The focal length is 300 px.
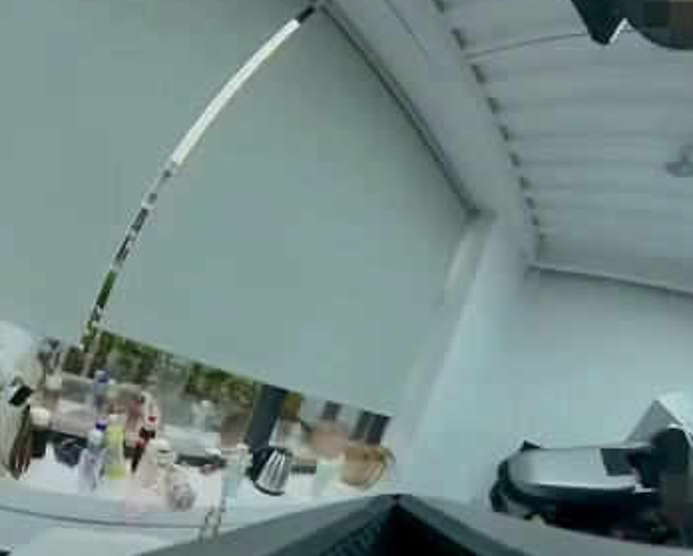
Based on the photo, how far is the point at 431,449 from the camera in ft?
6.421

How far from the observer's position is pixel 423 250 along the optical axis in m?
2.004

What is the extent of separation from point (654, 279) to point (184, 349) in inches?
139.83

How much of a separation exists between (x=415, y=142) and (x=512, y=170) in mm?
891

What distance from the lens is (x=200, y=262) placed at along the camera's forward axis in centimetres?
112.1

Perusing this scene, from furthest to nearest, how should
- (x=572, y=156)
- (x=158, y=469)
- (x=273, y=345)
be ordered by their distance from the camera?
(x=572, y=156), (x=273, y=345), (x=158, y=469)

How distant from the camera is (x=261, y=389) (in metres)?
1.437

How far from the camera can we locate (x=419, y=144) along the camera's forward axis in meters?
1.896

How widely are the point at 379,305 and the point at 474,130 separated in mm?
1275

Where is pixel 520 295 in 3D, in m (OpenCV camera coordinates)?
(1.826, 0.126, 2.855)

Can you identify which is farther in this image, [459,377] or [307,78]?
[459,377]

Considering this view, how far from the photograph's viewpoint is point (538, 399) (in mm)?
2243

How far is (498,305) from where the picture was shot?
2507 millimetres

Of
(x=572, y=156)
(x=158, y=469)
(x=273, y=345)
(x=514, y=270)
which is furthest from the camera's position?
(x=514, y=270)

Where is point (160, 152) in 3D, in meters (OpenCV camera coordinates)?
(-0.656, -0.463, 1.008)

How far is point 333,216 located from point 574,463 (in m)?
1.473

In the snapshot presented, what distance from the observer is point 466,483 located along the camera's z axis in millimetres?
2226

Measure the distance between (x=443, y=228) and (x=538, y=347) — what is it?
5.145 feet

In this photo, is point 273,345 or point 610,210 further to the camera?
point 610,210

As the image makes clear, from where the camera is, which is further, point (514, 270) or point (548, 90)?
point (514, 270)

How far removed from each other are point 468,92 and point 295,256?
141.6 centimetres

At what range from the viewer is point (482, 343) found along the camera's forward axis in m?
2.350

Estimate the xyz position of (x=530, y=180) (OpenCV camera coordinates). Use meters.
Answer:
(1.466, -0.871, 2.219)
